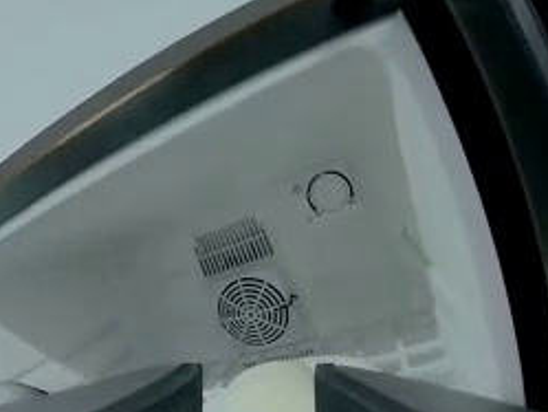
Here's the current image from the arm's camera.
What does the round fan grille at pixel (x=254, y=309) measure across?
7.6 cm, roughly.
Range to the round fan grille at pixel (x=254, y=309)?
Close to 34.7 cm.
